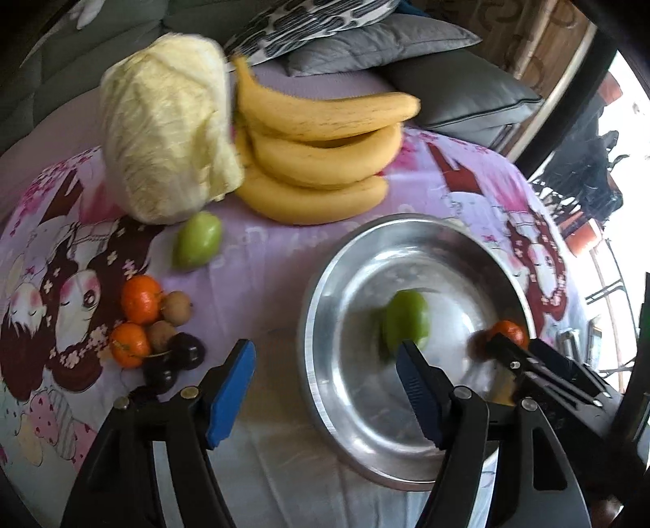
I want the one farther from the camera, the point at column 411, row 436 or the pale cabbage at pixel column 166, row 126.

The point at column 411, row 436

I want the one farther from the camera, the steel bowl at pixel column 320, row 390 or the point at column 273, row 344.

The point at column 273, row 344

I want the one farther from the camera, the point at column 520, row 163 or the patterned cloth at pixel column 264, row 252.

The point at column 520, row 163

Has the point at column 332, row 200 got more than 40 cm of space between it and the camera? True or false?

False

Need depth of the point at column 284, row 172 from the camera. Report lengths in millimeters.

187 mm

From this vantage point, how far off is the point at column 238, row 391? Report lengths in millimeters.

87 mm

